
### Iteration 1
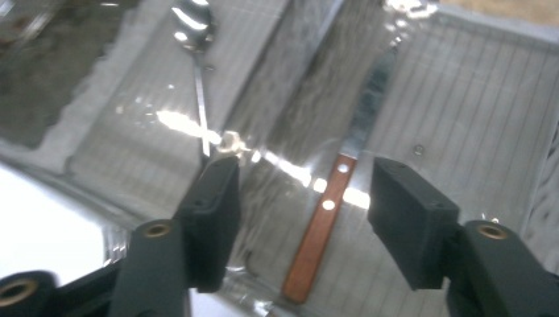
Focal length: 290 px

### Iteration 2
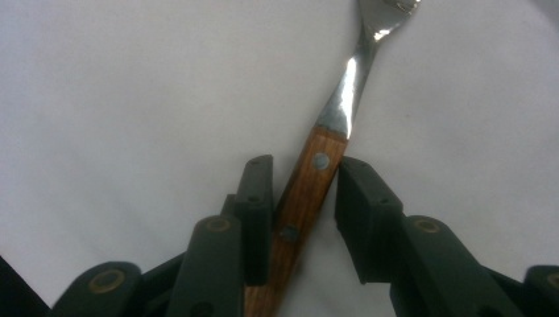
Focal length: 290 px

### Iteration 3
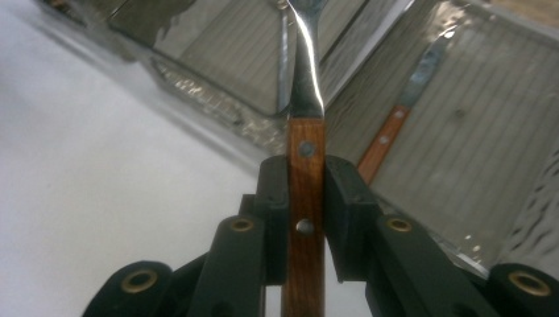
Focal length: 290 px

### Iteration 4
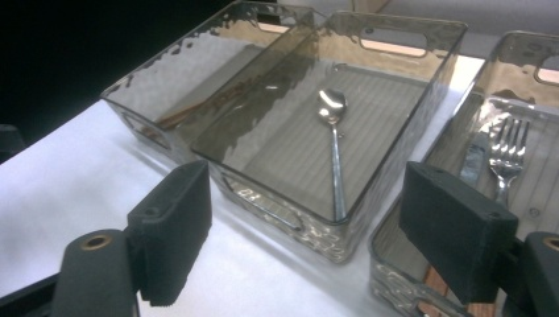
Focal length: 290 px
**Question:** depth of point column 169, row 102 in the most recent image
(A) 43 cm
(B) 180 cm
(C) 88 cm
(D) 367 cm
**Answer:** (A)

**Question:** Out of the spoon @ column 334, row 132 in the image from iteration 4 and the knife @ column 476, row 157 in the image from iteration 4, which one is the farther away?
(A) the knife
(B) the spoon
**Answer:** (B)

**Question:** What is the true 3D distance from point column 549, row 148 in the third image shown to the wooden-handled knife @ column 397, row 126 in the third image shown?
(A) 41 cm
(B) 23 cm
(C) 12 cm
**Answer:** (C)

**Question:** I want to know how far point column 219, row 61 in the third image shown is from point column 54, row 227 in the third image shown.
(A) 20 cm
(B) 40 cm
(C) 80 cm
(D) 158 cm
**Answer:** (A)

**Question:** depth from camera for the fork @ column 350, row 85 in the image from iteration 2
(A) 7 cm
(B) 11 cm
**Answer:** (B)

